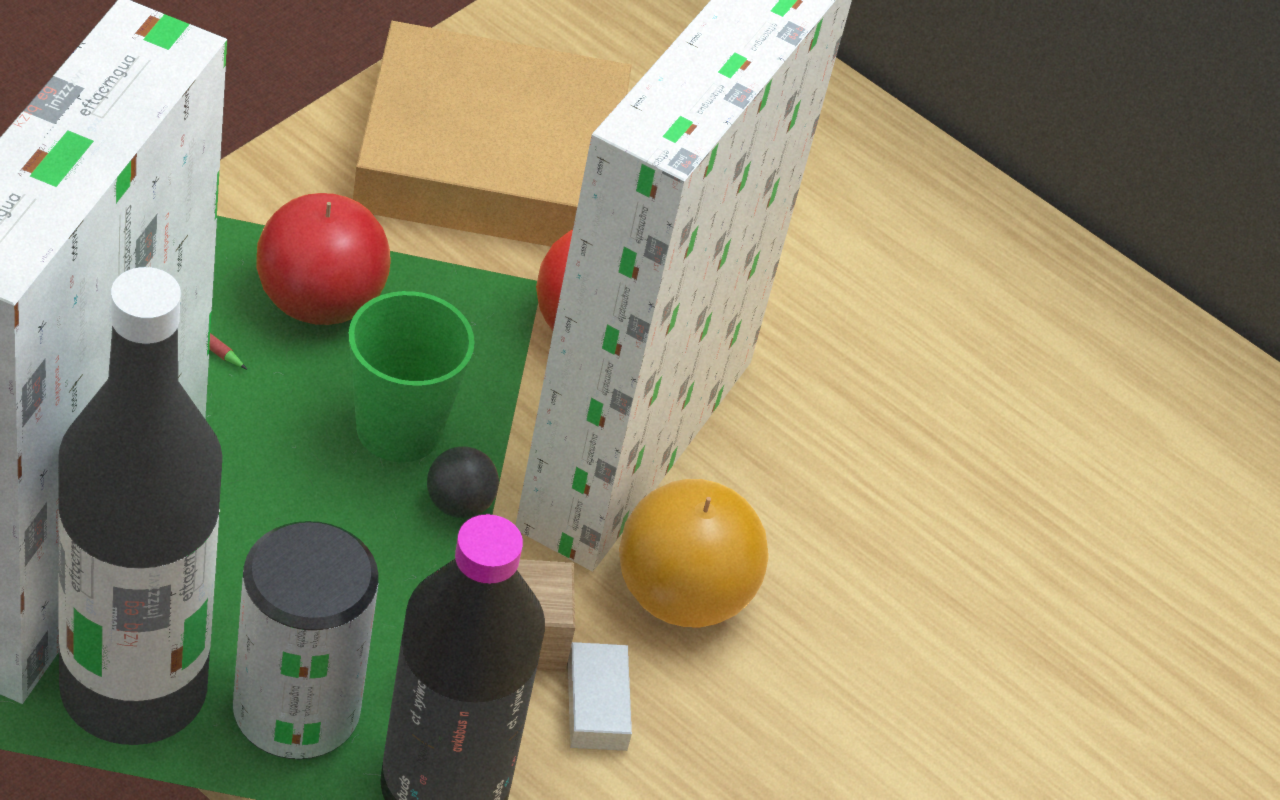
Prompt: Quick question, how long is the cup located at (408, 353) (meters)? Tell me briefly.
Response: 0.10 m or so.

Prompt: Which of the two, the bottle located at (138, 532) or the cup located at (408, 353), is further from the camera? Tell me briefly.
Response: I'd go with the cup.

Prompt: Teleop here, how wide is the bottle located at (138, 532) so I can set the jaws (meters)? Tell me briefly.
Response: That'd be about 0.07 m.

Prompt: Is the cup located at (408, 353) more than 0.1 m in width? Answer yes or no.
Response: No.

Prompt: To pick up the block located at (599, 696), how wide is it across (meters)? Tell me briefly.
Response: Just about 0.03 m.

